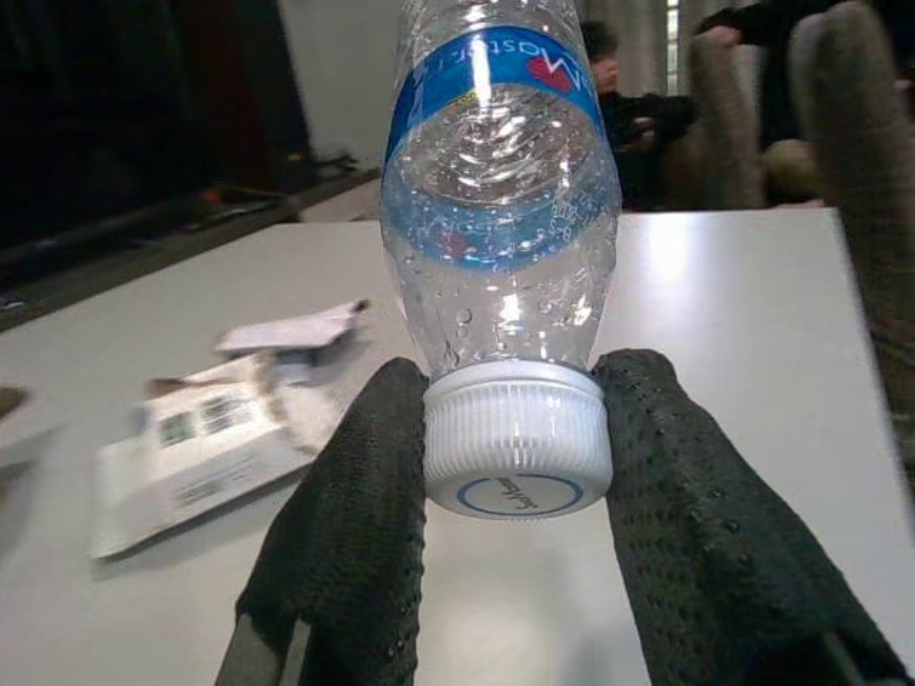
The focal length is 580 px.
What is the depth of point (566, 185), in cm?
11.2
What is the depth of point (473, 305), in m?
0.101
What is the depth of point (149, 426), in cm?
30.4
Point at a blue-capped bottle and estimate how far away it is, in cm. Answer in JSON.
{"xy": [501, 186], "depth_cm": 11.0}
